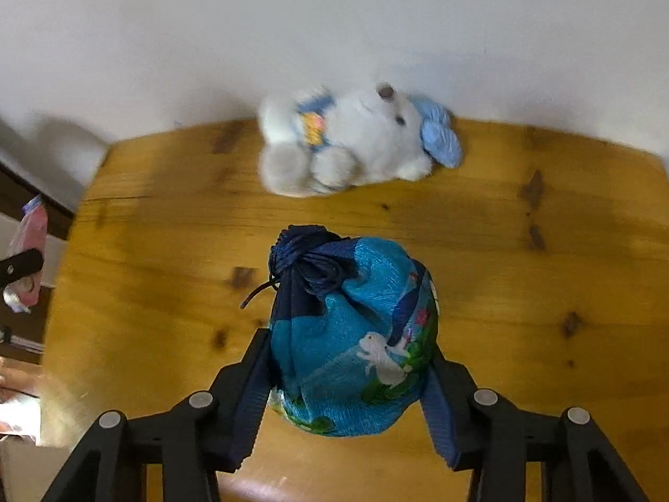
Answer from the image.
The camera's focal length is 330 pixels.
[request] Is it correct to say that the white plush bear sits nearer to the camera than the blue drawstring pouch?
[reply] no
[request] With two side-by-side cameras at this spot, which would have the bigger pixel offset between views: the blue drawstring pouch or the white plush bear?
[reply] the blue drawstring pouch
